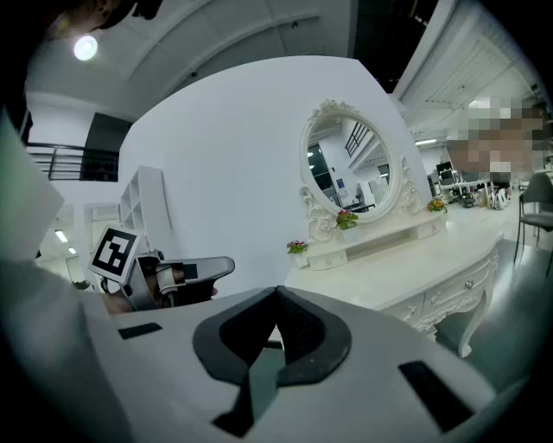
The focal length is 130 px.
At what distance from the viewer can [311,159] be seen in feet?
2.097

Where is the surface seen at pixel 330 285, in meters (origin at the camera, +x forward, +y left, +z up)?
(0.430, -0.193, -0.233)

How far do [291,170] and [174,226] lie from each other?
1.086 m

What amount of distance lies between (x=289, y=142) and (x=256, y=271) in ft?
2.666

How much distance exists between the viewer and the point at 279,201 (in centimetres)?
73.0

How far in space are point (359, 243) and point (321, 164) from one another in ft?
1.433

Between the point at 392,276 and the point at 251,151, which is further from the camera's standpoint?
the point at 251,151

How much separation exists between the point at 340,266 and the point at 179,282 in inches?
22.82

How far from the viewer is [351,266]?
0.494 metres

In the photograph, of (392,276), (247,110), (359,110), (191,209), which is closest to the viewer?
(392,276)

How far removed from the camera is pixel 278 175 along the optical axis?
2.350ft

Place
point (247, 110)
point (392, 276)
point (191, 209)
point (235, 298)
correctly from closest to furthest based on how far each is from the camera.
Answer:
point (235, 298) < point (392, 276) < point (247, 110) < point (191, 209)

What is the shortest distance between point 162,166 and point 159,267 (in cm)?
144.3

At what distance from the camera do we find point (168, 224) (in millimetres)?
1002

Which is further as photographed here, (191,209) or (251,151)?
(191,209)

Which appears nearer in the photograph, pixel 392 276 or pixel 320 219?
pixel 392 276

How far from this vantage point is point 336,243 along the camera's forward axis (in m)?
0.581

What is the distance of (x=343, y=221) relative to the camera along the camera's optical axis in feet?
1.731

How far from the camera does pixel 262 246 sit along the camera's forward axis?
2.560 ft

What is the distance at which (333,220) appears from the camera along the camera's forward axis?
0.631 m

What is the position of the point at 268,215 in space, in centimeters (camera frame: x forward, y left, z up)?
(75.4, 5.4, 3.6)

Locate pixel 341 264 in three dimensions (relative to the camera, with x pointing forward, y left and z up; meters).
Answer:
(0.530, -0.284, -0.191)

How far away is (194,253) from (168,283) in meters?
1.016
